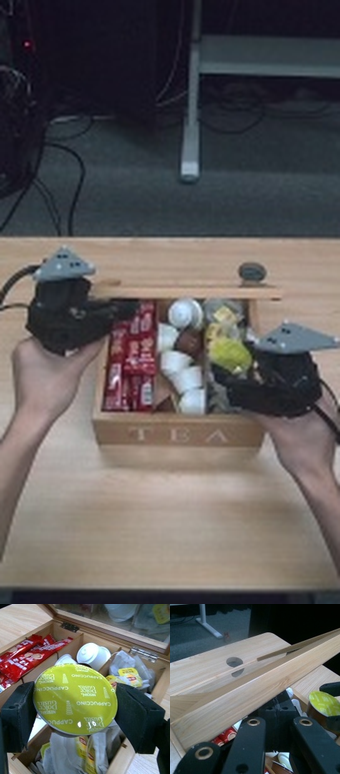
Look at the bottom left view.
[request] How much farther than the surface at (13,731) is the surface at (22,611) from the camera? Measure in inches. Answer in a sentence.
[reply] Depth-wise, the surface at (22,611) exceeds the surface at (13,731) by 16.2in.
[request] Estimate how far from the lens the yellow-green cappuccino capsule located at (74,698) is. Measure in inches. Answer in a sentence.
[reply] The distance from the camera to the yellow-green cappuccino capsule located at (74,698) is 3.2in.
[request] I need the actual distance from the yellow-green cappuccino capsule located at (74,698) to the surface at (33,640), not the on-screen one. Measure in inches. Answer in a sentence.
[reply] A string stretched from the yellow-green cappuccino capsule located at (74,698) to the surface at (33,640) would measure 7.7in.
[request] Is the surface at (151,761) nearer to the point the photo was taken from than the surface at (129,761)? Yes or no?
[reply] no
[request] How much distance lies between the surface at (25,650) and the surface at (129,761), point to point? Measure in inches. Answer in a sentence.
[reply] distance from the surface at (25,650) to the surface at (129,761) is roughly 7.8in
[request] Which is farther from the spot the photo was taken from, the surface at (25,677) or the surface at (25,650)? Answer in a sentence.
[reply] Of the surface at (25,677) and the surface at (25,650), the more remote from the camera is the surface at (25,650).
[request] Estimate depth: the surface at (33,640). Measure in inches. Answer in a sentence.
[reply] The distance between the lens and the surface at (33,640) is 9.5in.
